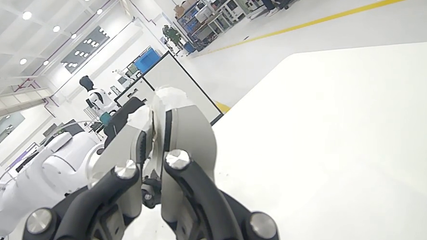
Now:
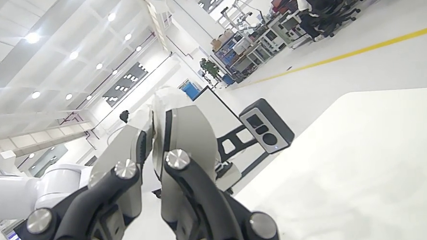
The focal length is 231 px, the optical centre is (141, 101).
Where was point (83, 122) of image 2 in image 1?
[41, 89]
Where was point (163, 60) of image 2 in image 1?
[126, 25]
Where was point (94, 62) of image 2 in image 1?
[50, 24]
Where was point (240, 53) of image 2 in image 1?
[202, 21]
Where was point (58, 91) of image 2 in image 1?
[10, 55]
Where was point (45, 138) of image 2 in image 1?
out of view
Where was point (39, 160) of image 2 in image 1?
out of view
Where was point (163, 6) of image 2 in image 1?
out of view
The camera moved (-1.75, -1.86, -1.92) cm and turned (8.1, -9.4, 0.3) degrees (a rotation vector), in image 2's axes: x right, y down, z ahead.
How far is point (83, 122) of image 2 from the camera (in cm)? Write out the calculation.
Same point in image 1: (41, 89)
Lens distortion: small
With the camera's turn undone = (41, 89) rotated by (-8.1, 9.4, -0.3) degrees = (83, 122)
Shift in x = 83 - 83 = 0 px, too small to triangulate
Estimated depth ≈ 661.4 cm
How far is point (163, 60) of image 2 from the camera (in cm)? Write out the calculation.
Same point in image 1: (126, 25)
Lens distortion: small
With the camera's turn undone = (126, 25) rotated by (-8.1, 9.4, -0.3) degrees = (164, 60)
Shift in x = 164 - 163 = 1 px, too small to triangulate
Estimated depth ≈ 648.1 cm
